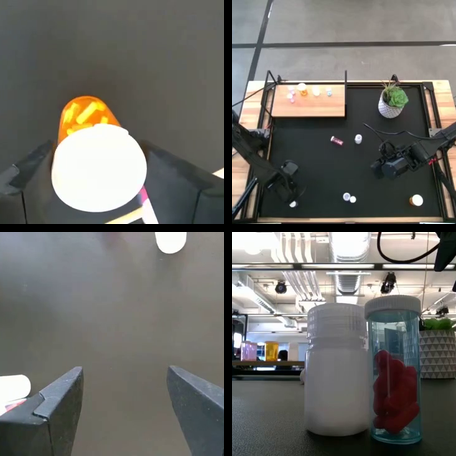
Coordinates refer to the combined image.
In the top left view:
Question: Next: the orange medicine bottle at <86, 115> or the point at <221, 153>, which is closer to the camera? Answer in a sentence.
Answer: Comparing how far the orange medicine bottle at <86, 115> and the point at <221, 153> are from the camera, the nearer is the orange medicine bottle at <86, 115>.

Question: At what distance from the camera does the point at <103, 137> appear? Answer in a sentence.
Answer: Along the camera's viewing axis, the point at <103, 137> is 8.9 cm out.

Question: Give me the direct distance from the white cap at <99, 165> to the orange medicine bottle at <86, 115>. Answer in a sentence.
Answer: The estimated distance from the orange medicine bottle at <86, 115> to the white cap at <99, 165> is 4.5 cm.

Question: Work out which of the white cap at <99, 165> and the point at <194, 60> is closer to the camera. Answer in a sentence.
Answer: Between the white cap at <99, 165> and the point at <194, 60>, the one that comes first in depth is the white cap at <99, 165>.

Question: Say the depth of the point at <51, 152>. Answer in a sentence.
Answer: In this image, the depth of the point at <51, 152> is roughly 8.7 cm.

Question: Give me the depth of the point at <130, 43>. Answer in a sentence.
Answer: The distance between the lens and the point at <130, 43> is 15.1 cm.

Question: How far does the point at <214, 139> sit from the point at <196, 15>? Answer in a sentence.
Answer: The point at <196, 15> and the point at <214, 139> are 11.3 cm apart.

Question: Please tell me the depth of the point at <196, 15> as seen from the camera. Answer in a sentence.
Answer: As far as I can tell, the point at <196, 15> is 15.6 cm from the camera.

